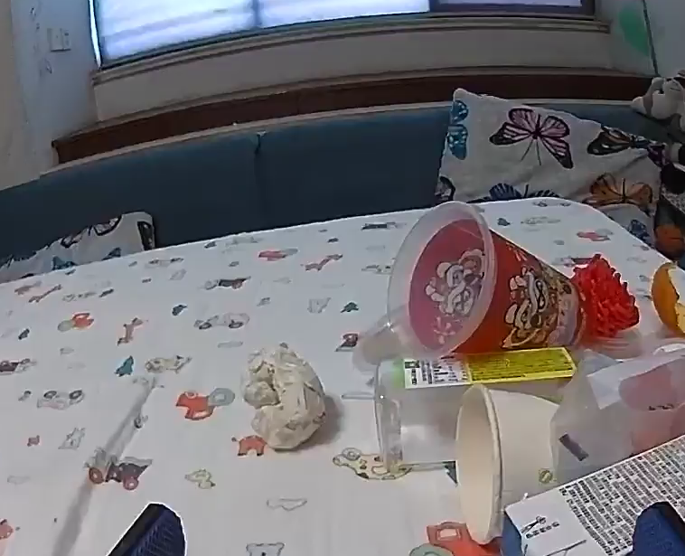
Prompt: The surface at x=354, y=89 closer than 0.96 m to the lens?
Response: No

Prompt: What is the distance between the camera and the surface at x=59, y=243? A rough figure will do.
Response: 140 cm

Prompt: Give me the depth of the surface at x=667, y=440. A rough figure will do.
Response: 20 cm

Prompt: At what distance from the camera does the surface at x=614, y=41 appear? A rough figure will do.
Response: 189 cm

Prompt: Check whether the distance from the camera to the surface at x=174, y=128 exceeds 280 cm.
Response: No

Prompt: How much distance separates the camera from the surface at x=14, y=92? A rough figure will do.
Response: 145 cm

